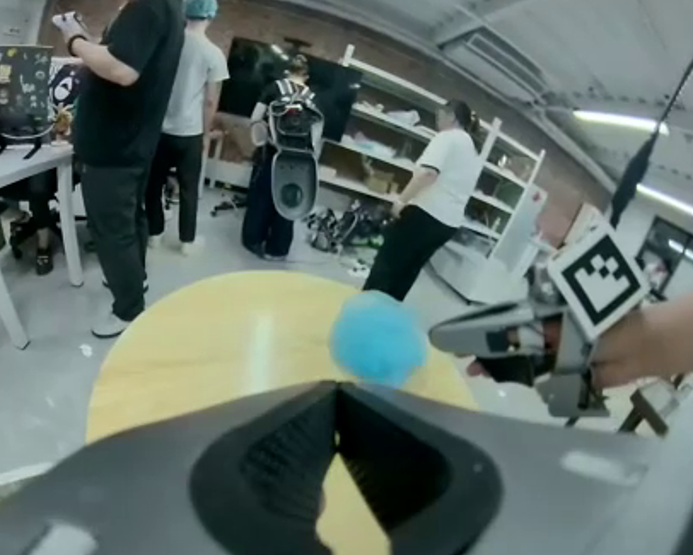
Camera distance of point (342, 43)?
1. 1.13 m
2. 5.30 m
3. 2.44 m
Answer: 3
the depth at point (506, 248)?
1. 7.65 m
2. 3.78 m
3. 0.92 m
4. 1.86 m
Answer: 2
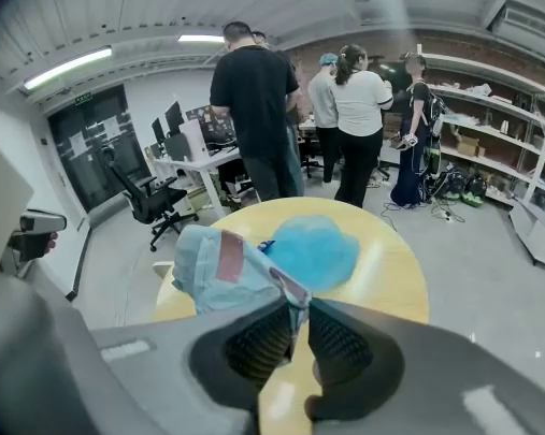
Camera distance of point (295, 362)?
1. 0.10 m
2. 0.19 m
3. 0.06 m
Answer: 2
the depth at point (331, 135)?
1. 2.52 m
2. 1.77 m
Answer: 2
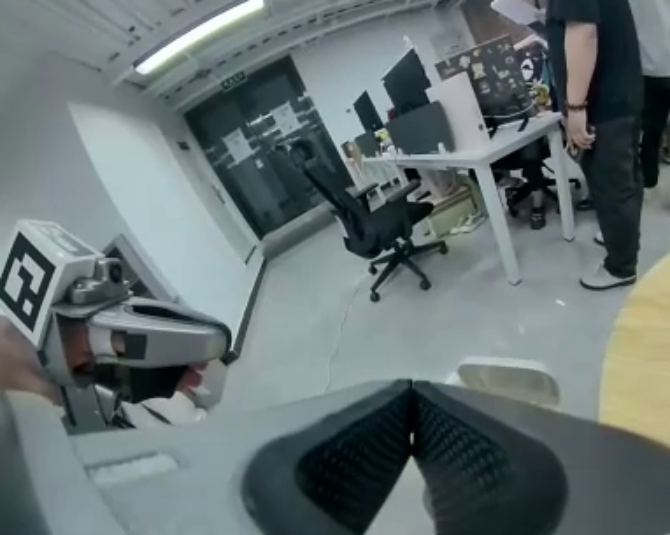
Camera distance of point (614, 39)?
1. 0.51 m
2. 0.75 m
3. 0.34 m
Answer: 3
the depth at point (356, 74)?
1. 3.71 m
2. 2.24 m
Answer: 1
